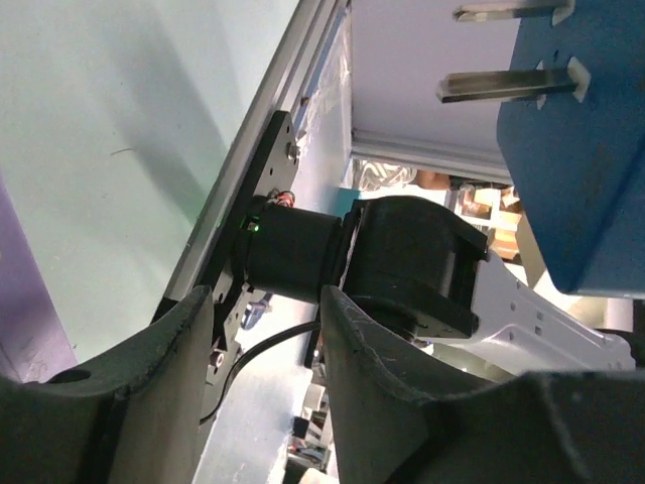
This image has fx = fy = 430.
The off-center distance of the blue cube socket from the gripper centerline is 0.049 m to the right.
